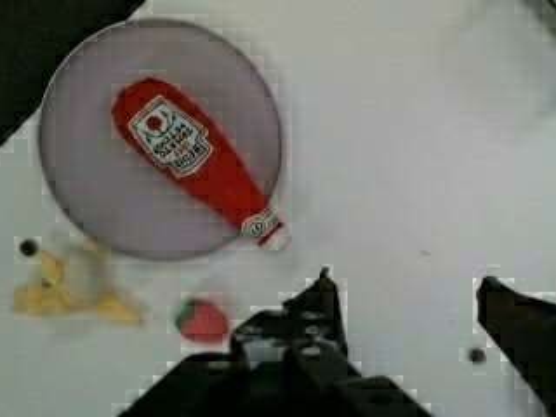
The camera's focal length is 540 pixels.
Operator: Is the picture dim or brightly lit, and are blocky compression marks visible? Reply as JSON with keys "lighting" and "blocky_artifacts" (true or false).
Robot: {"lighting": "dim", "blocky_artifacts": true}
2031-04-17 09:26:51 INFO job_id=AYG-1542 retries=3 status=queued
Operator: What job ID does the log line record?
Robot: AYG-1542
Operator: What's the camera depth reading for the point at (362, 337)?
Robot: around 565 mm
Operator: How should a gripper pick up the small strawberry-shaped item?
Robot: Close the jaws gently around its sides so it isn't squashed or knocked away.
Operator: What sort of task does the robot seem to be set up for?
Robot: It seems to be a pick-and-place task with toy-like food items and a round dish.
